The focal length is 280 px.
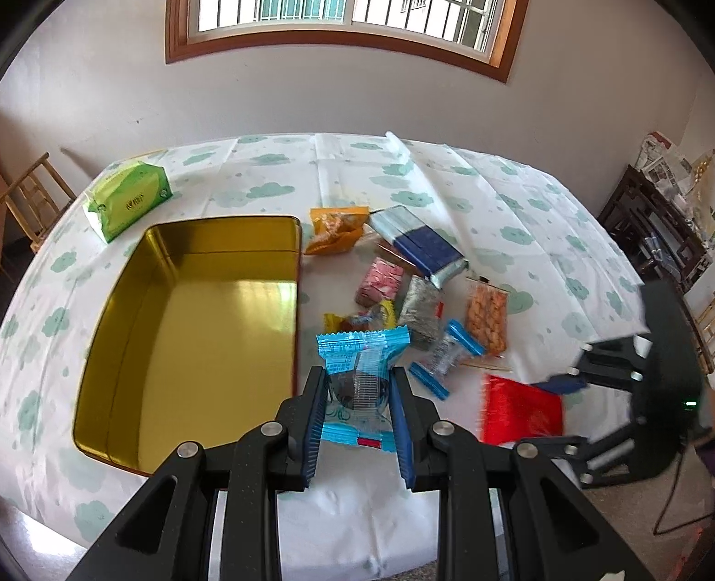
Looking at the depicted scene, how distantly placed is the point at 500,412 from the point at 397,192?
13.55 inches

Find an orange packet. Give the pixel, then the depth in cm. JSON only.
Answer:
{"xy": [334, 228], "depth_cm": 28.7}

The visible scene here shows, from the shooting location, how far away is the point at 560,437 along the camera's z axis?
0.150 m

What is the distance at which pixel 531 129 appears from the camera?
1170 millimetres

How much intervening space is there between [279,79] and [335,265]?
1087mm

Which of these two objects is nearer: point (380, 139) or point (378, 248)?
point (378, 248)

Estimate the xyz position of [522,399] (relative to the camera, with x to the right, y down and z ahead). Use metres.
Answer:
(0.132, 0.085, 0.185)

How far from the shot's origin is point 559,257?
15.14 inches

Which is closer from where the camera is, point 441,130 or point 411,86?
point 411,86

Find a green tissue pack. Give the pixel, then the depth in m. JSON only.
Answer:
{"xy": [128, 198], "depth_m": 0.288}

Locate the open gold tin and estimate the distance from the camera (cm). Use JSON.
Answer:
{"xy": [199, 331], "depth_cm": 22.7}

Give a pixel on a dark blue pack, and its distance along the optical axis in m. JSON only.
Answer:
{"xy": [424, 247], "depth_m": 0.283}

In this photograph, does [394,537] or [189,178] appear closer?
[394,537]

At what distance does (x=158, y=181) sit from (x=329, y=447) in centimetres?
41.6

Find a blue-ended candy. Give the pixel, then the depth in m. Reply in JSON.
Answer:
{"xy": [445, 359], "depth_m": 0.222}

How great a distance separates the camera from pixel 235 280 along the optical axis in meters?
0.269

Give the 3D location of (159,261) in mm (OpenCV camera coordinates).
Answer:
(-222, -36, 261)

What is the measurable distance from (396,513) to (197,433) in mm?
160

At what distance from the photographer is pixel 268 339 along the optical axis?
234 mm

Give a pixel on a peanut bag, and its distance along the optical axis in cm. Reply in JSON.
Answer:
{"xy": [486, 313], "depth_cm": 25.8}

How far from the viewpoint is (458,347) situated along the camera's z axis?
226 millimetres

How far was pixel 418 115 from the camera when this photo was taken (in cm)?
111.4

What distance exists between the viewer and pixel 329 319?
0.794ft
